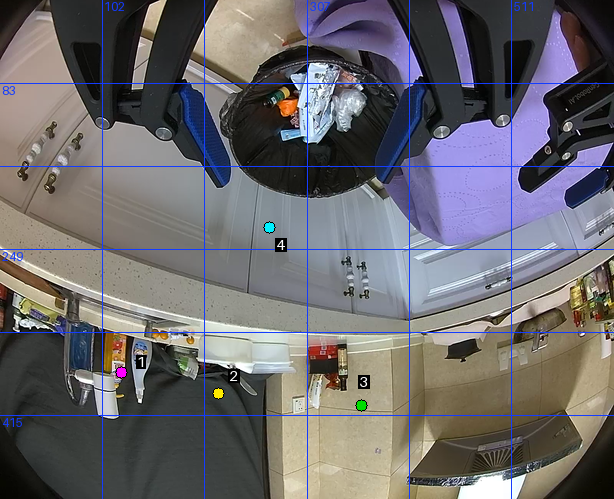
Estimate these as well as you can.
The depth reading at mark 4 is 21 inches.
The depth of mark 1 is 22 inches.
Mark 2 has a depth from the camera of 32 inches.
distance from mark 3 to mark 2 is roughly 27 inches
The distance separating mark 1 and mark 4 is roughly 30 inches.
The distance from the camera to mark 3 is 36 inches.
